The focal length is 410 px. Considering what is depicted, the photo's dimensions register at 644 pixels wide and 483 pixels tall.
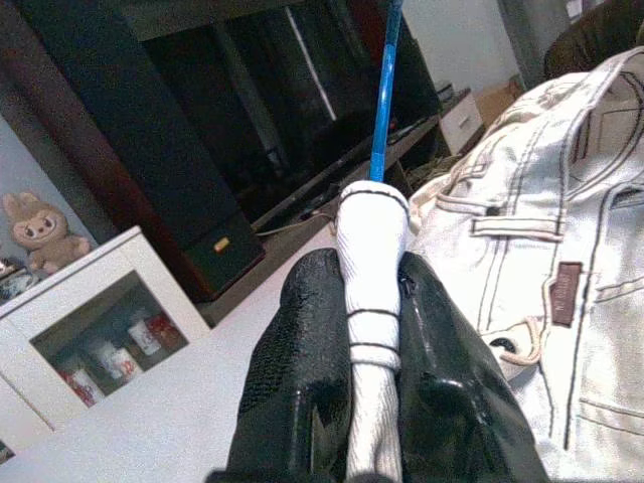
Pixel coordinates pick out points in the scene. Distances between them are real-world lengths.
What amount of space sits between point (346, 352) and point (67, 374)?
101.2 centimetres

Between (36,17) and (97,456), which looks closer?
(97,456)

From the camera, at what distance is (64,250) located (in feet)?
3.59

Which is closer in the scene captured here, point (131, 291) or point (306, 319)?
point (306, 319)

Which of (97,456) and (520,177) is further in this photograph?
(97,456)

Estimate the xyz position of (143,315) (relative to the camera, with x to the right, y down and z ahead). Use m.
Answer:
(-0.443, 0.181, 0.993)

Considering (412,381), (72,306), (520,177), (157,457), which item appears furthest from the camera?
(72,306)

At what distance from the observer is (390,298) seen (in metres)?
0.07

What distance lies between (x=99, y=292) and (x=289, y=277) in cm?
95.7

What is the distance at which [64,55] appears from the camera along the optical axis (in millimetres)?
939

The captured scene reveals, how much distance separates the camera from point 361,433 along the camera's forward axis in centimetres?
6.2

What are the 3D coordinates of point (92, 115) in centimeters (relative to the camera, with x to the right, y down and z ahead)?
(-55.4, -29.7, 96.6)

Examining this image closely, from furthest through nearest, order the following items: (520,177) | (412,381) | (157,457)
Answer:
(157,457)
(520,177)
(412,381)

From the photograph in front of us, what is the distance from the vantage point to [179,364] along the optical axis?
0.56 meters

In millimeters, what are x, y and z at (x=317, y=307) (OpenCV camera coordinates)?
(-1, 11, 69)

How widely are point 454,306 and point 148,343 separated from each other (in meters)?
1.07

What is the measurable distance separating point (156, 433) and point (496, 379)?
0.44 meters

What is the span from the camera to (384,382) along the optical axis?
0.215 ft

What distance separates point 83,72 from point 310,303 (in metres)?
1.13

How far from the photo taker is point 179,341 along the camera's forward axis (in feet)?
3.32

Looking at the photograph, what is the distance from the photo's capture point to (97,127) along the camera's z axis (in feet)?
3.21

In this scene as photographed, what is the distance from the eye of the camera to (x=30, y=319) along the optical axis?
0.81 metres

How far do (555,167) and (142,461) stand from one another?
1.370 ft
